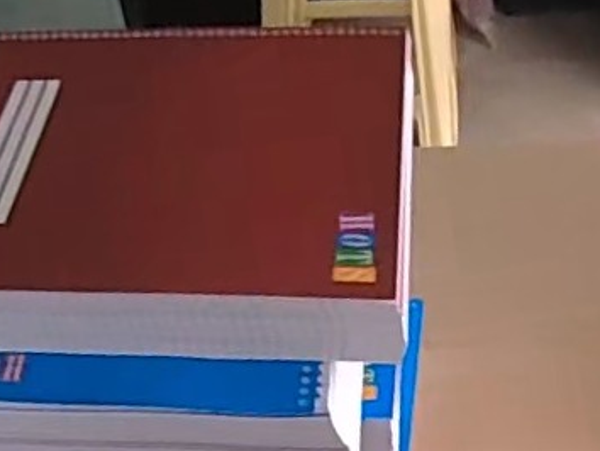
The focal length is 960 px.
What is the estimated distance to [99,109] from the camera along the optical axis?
55.8 cm

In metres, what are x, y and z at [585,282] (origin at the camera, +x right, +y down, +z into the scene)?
(0.261, 0.052, 0.872)

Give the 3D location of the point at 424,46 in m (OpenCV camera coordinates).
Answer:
(0.299, -0.428, 2.318)

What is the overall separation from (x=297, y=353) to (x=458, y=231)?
0.423 m

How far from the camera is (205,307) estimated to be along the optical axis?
1.565ft

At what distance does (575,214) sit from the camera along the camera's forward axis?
0.896 m

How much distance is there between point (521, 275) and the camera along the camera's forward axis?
86.4cm

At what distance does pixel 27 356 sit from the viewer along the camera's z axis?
1.611 ft

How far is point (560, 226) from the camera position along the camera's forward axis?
0.890 metres

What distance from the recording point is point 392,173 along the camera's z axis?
19.33 inches

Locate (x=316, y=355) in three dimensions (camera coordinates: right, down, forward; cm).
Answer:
(0.8, 6.4, 46.7)

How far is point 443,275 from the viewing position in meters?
0.843

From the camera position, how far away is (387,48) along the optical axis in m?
0.562

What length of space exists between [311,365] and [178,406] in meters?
0.068
